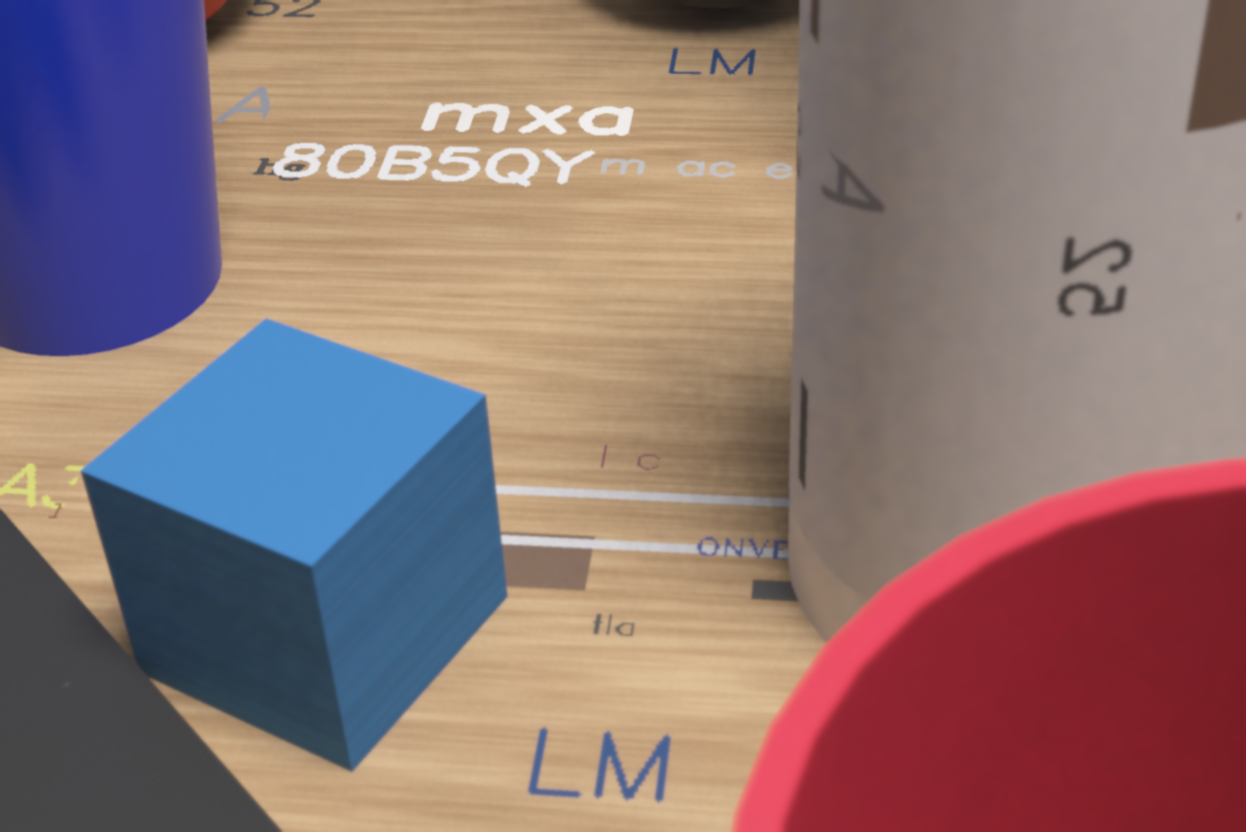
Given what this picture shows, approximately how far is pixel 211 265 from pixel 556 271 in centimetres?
6.4

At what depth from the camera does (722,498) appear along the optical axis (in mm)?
300

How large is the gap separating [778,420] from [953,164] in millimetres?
110

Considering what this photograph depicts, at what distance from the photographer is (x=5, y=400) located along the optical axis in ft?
1.075

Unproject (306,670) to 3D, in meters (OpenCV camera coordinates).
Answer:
(-0.042, 0.034, 0.249)

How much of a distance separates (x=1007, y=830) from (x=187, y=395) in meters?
0.145

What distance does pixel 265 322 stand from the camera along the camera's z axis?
275 mm

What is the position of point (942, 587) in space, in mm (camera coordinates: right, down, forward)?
(23, 12, 132)

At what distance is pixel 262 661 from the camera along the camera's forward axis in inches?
10.00

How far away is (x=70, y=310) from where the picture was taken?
12.97 inches

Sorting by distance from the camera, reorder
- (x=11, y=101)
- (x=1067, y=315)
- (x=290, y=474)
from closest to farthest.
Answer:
(x=1067, y=315) → (x=290, y=474) → (x=11, y=101)

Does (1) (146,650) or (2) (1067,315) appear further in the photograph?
(1) (146,650)

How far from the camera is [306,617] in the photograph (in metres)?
0.241

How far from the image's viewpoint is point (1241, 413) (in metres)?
0.236

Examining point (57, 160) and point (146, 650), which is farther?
point (57, 160)

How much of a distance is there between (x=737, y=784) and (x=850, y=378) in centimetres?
5.8

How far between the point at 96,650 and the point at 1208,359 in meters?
0.160

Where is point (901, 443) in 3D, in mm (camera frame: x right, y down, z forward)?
(36, 4, 239)

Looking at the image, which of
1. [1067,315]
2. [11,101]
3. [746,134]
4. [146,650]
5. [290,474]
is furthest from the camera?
[746,134]

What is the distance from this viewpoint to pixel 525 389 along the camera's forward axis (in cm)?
32.4

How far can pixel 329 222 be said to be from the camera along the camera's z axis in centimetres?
36.9

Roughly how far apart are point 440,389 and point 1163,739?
0.426 ft

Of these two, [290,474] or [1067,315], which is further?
[290,474]
